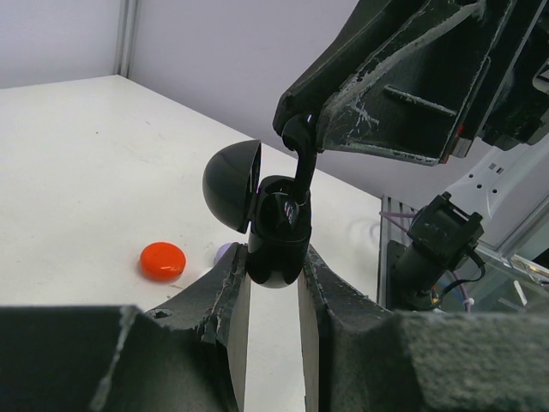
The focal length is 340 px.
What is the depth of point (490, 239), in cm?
76.9
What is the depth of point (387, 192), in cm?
80.4
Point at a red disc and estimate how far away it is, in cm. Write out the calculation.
Position in the image: (163, 261)
Edges: (140, 261), (185, 261)
Size in pixels = 185 - 140 = 45 px
True size ≈ 4.7 cm
Distance from the camera = focal length * true size / size in pixels = 340 * 4.7 / 45 = 35.5 cm
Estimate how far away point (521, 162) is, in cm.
41.6
